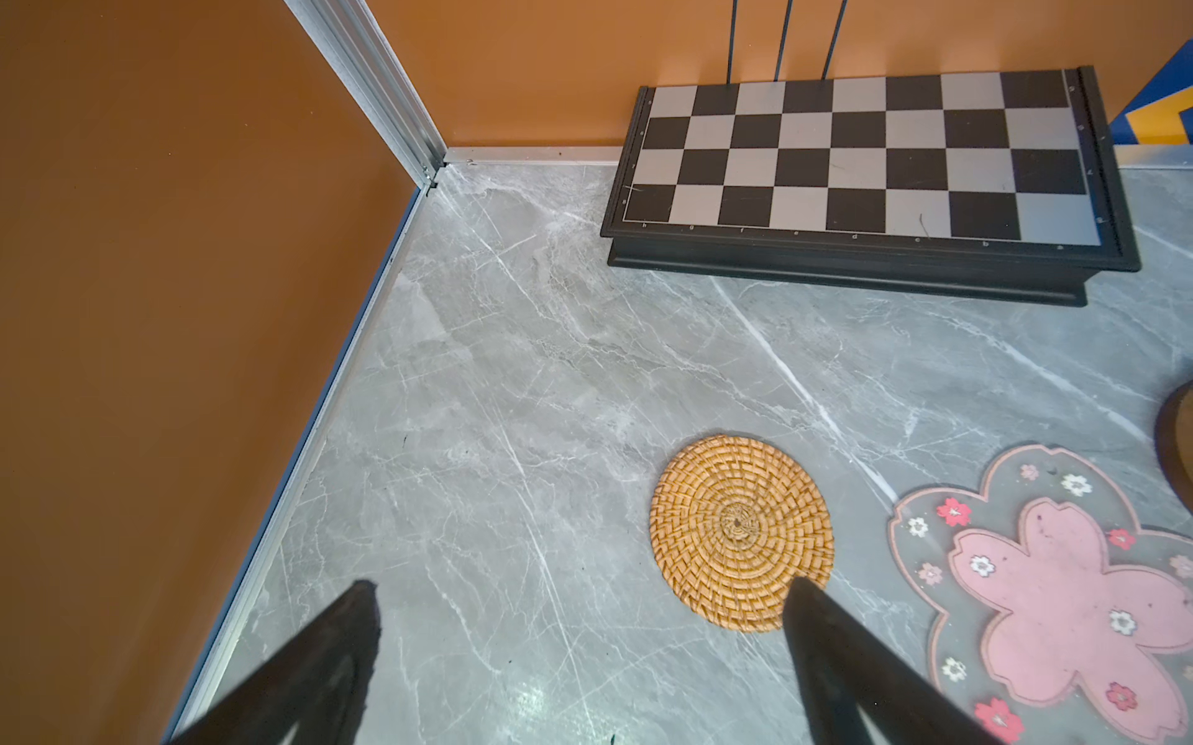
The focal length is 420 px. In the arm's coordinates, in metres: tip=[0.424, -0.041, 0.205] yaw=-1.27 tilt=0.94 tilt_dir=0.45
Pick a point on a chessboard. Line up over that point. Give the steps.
Chessboard: at (946, 182)
Spot straight below the gripper: (640, 593)
Gap right in the picture ~ 0.225 m
Gap up in the picture ~ 0.228 m
Picture right, in the arm's axes = (cos(yaw), sin(yaw)) = (cos(-1.27), sin(-1.27)) = (0.296, -0.955)
Picture up, in the arm's axes = (-sin(yaw), cos(yaw)) = (0.955, 0.296)
Move = gap right * picture right + gap up * picture up = 0.225 * (0.296, -0.955) + 0.228 * (0.955, 0.296) = (0.284, -0.147) m
Target = tip + move = (0.424, -0.041) + (0.284, -0.147) = (0.708, -0.188) m
Distance to move = sqrt(0.284**2 + (-0.147)**2) = 0.320 m
Lined up to begin with (within 0.02 m)? 0.320 >= 0.02, so no
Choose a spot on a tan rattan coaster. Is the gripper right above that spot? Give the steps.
Tan rattan coaster: at (739, 513)
Spot straight below the gripper: (640, 593)
Gap right in the picture ~ 0.066 m
Gap up in the picture ~ 0.041 m
Picture right, in the arm's axes = (cos(yaw), sin(yaw)) = (cos(-1.27), sin(-1.27)) = (0.296, -0.955)
Picture up, in the arm's axes = (-sin(yaw), cos(yaw)) = (0.955, 0.296)
Move = gap right * picture right + gap up * picture up = 0.066 * (0.296, -0.955) + 0.041 * (0.955, 0.296) = (0.059, -0.051) m
Target = tip + move = (0.424, -0.041) + (0.059, -0.051) = (0.483, -0.092) m
Distance to move = sqrt(0.059**2 + (-0.051)**2) = 0.078 m
Lined up (within 0.02 m)? 0.078 >= 0.02, so no
